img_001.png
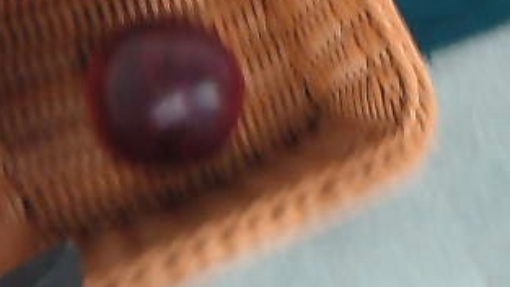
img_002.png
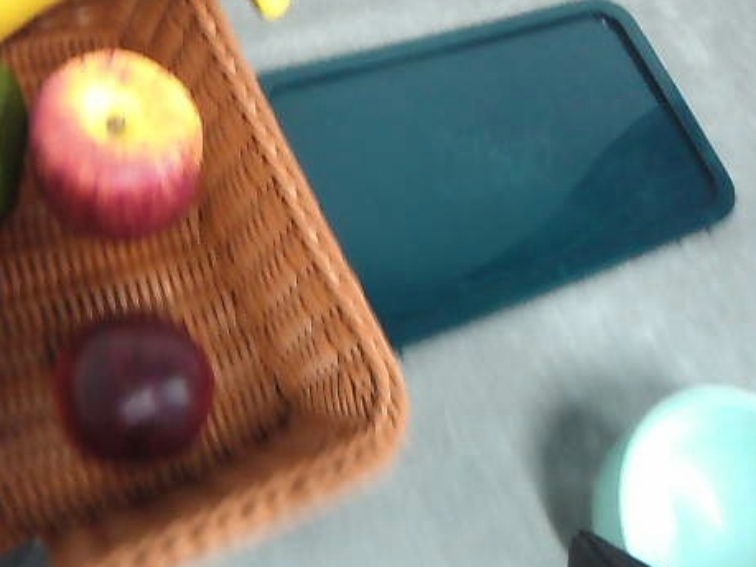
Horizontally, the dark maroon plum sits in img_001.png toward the left.
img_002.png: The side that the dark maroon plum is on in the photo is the left.
